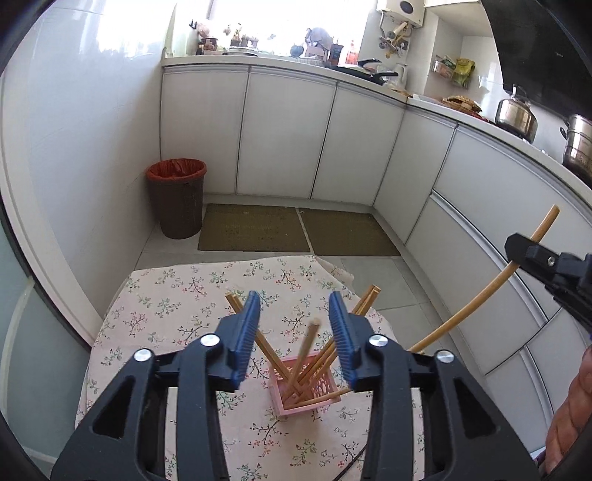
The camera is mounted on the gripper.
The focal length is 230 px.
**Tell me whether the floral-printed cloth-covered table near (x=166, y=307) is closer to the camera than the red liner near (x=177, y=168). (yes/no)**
yes

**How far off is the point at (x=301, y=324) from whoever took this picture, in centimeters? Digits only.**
42.8

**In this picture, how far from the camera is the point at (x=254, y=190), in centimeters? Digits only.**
116.1

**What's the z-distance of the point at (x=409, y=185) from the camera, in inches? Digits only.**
39.5

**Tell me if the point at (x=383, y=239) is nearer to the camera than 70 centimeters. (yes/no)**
no

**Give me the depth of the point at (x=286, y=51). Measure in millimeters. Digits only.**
1153

